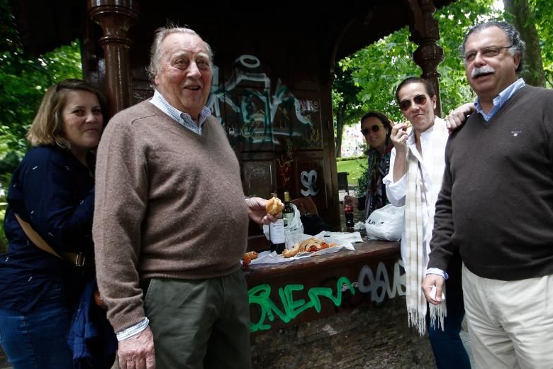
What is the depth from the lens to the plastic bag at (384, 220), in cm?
318.6
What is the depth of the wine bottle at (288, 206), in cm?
368.9
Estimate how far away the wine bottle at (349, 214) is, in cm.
417.6
